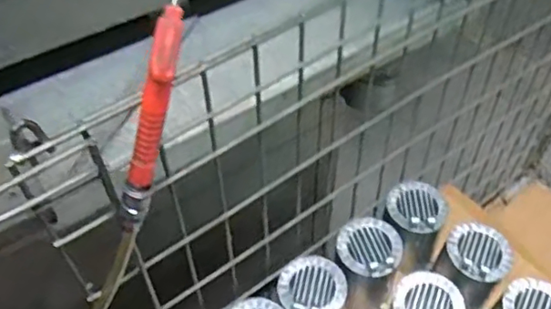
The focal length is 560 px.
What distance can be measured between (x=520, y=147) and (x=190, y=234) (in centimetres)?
80.0

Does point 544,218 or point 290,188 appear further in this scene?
point 544,218

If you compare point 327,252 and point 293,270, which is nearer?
point 293,270

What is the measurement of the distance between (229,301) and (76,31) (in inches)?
14.72

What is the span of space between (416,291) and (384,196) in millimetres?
159

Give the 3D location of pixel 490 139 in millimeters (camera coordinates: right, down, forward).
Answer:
(380, -27, 966)

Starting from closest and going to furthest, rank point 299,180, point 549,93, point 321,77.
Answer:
1. point 321,77
2. point 299,180
3. point 549,93

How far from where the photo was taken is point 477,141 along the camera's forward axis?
0.939m

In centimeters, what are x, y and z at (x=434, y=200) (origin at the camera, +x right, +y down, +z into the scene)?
(22.8, 6.6, 78.7)

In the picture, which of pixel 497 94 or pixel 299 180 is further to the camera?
pixel 497 94

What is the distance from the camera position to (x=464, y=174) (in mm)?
998

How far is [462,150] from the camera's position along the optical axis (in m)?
0.920

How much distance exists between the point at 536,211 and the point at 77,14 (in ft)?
3.498

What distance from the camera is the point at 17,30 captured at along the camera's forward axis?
0.578m

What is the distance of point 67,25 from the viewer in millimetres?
605

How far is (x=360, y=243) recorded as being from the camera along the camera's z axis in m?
0.744

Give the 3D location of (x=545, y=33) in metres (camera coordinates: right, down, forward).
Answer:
(0.405, -0.181, 0.811)

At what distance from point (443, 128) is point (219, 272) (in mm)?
395

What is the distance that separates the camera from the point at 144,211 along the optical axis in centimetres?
44.9

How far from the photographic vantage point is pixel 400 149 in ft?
2.498

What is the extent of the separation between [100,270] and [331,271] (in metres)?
0.319

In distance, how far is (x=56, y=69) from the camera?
0.640 m

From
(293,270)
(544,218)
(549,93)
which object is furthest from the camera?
(544,218)
